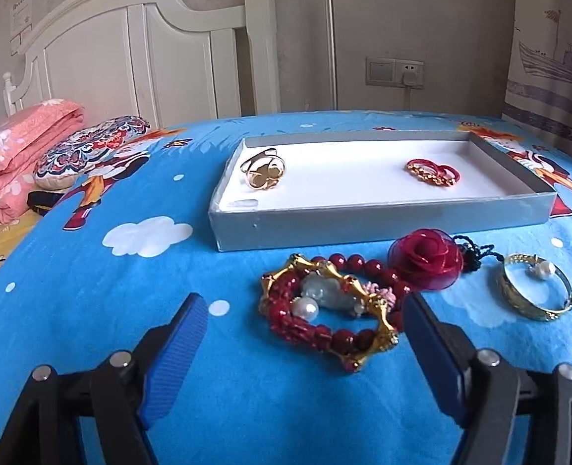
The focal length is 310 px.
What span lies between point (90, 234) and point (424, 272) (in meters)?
0.286

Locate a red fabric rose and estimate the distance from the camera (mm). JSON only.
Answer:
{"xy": [428, 259], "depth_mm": 165}

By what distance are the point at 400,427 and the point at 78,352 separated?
18.0cm

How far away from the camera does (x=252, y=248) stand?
0.216 m

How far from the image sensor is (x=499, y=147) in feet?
1.220

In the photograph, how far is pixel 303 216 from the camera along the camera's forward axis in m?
0.200

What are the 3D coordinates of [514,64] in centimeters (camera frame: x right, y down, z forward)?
(54.1, -39.8, 49.2)

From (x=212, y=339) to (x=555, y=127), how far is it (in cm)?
73.7

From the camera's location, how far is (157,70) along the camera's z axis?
0.863m

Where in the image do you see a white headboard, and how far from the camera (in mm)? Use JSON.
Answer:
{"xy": [147, 56], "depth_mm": 838}

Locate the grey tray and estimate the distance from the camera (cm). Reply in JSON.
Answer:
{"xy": [380, 222], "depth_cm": 20.2}

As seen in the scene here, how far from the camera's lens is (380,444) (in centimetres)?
10.0

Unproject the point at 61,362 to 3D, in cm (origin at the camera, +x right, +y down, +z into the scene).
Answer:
(-13.9, 8.1, 13.7)

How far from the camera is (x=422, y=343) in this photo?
8.8cm

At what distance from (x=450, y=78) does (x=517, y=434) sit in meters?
0.948

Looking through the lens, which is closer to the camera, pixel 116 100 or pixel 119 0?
pixel 119 0

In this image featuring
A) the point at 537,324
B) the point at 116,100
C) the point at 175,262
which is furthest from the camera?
the point at 116,100

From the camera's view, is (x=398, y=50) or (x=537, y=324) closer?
(x=537, y=324)

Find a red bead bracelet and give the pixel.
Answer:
(331, 309)

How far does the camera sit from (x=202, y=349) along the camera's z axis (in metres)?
0.150

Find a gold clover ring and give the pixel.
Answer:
[264, 175]

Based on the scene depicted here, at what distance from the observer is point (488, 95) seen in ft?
2.405
